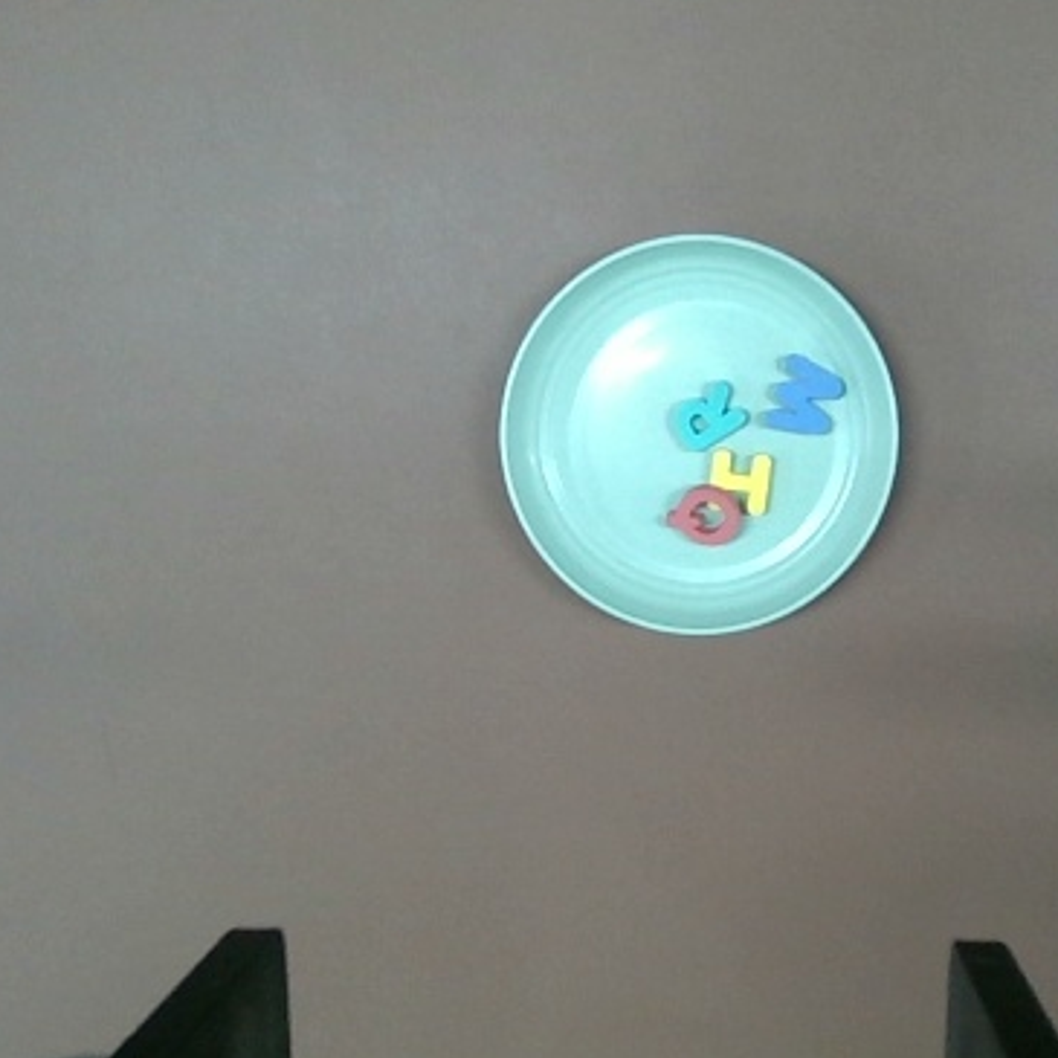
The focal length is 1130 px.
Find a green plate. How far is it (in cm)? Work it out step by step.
Position in the image: (592, 326)
Opposite edges: (500, 436), (900, 436)
Span in the image = 900 − 500 = 400 px
Actual span ≈ 20.1 cm
Distance from the camera = focal length × actual span ÷ span in the image = 1130 × 20.1 ÷ 400 = 56.8 cm
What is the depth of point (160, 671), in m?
0.62
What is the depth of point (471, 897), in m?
0.64
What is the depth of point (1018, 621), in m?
0.59
